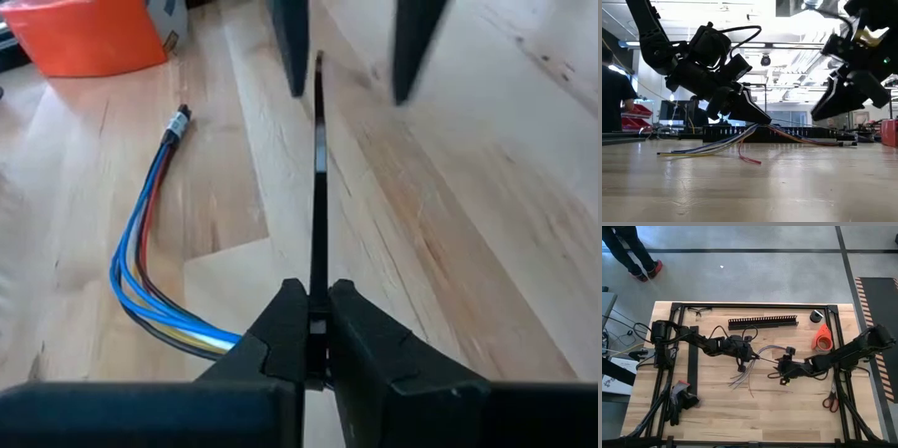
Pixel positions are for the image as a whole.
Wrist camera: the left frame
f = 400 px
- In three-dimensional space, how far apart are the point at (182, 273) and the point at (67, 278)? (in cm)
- About 6.6cm, straight-line.
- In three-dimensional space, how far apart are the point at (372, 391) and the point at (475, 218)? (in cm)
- About 13.5cm, straight-line.
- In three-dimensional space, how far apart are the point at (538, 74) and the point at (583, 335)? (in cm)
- About 15.9cm, straight-line.
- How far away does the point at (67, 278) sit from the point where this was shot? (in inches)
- Roughly 8.0in from the viewpoint.
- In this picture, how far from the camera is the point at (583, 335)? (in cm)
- Depth: 13.9cm.
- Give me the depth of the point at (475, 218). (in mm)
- 179mm from the camera.
